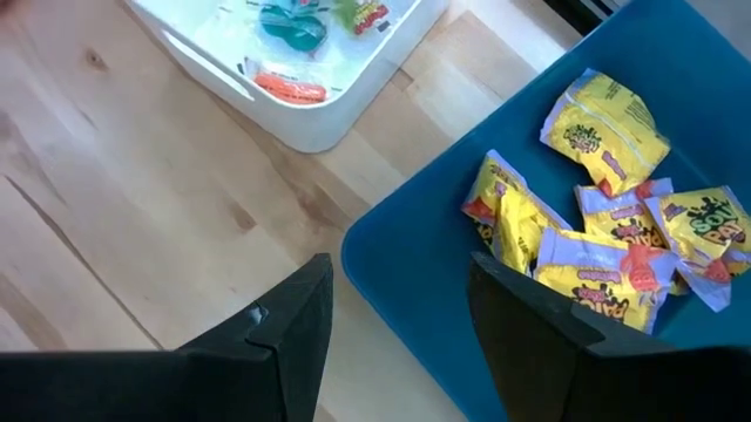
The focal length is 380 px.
* **end effector lateral offset to the blue tray seen at (655, 47):** right by 171 millimeters
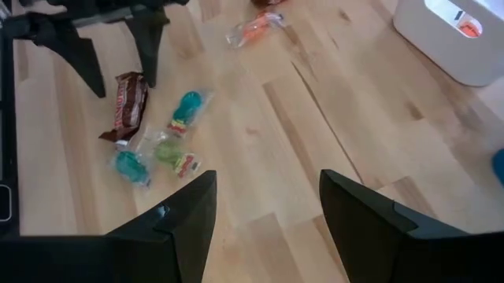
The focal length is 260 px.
* **end effector lateral offset to the small teal candy seen at (191, 101):** left by 80 millimeters
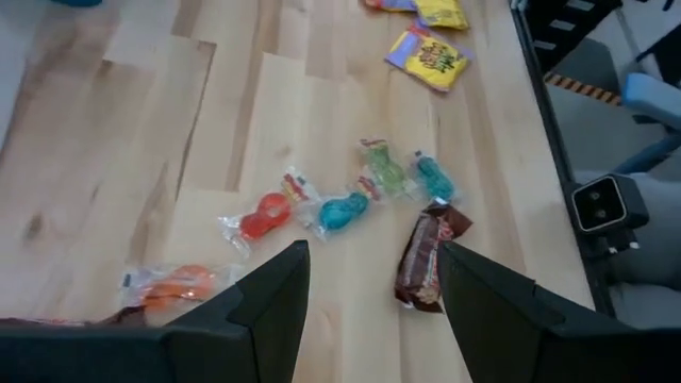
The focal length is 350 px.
* **end effector lateral offset to the small teal translucent sweet seen at (342, 211):** left by 12 millimeters
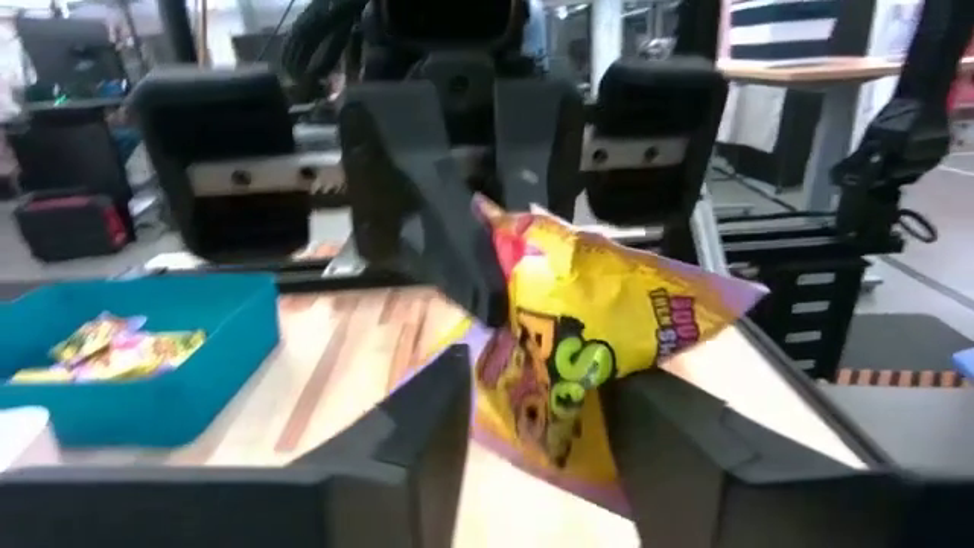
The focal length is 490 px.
* **end effector lateral offset to the yellow candy packet seen at (617, 306):** right by 12 millimeters
